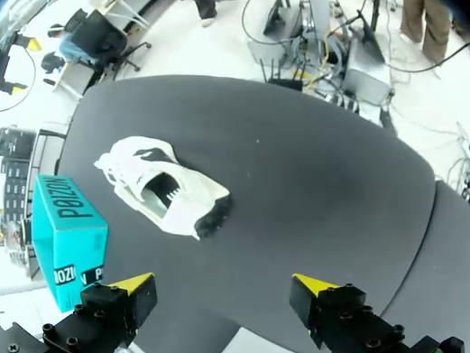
Prompt: Quick check: is the shoe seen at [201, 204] less than 4 centimetres wide?
Response: no

Prompt: Can you tell me if the teal box seen at [69, 229] is right or left of the shoe in this shot?
Response: left

